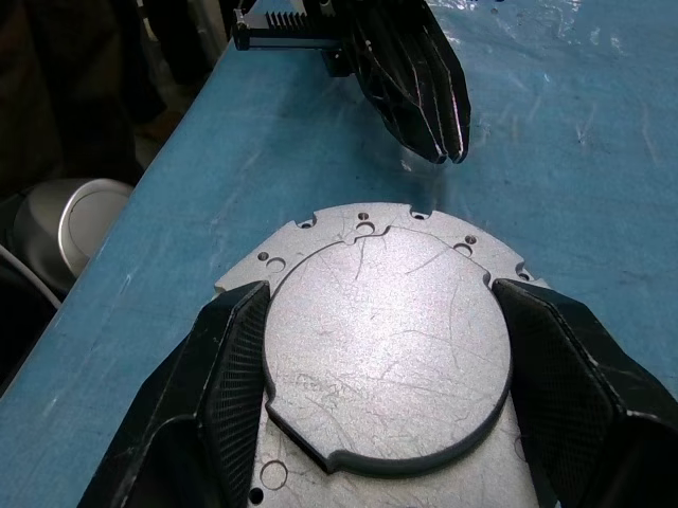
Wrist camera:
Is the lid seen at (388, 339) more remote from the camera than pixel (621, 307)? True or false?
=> false
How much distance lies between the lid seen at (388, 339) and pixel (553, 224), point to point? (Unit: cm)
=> ~13.7 cm
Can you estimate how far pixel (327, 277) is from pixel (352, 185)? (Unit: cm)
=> ~11.2 cm
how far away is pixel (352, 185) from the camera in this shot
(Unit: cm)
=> ~20.2 cm
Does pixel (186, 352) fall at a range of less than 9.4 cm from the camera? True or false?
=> true
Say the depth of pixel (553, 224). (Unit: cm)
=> ~18.7 cm
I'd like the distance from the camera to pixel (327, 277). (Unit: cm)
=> ~9.8 cm
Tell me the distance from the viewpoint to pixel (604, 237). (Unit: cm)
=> ~18.3 cm
